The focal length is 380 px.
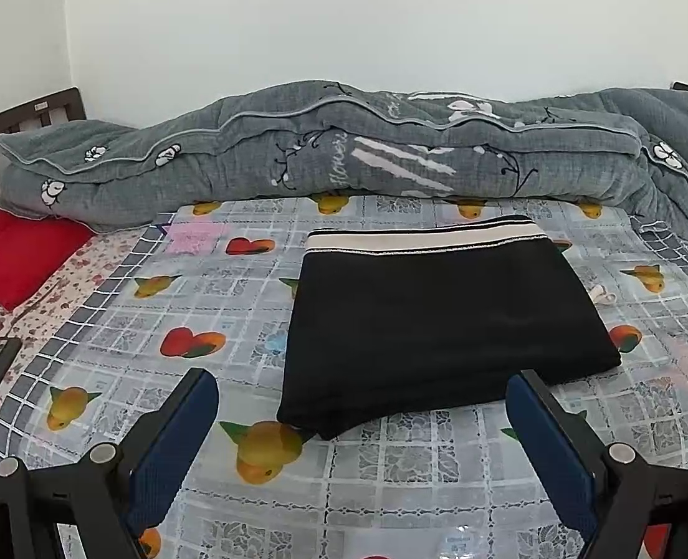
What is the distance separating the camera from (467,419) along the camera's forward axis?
302 mm

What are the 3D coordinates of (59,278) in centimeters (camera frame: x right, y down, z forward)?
(-52.5, 0.3, 56.7)

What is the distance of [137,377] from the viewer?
0.365m

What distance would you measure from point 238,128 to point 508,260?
0.551 metres

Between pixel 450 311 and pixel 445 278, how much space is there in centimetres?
5.3

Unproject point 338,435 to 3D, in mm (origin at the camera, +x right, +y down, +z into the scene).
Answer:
(-5, 131, 305)

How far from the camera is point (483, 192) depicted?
2.048 ft

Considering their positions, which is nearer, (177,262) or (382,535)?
(382,535)

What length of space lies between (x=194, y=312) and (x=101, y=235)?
430 mm

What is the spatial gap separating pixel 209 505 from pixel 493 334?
298mm

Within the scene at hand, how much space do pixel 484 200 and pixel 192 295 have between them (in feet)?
1.669

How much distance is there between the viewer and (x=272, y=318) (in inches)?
17.43

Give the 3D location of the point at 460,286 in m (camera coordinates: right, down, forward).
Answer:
(0.128, 0.009, 0.413)

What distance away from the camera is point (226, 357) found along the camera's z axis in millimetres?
391

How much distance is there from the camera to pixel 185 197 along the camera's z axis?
0.711 m

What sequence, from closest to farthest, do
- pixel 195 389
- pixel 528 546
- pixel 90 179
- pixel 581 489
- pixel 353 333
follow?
1. pixel 581 489
2. pixel 195 389
3. pixel 528 546
4. pixel 353 333
5. pixel 90 179

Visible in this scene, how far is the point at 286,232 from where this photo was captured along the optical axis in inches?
24.75

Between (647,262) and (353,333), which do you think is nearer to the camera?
(353,333)

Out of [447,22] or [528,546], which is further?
[447,22]

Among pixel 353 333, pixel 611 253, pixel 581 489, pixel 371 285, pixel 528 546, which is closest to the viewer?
pixel 581 489

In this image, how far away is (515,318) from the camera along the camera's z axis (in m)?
0.365

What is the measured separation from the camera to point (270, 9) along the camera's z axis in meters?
0.759

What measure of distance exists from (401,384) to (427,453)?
0.064 metres
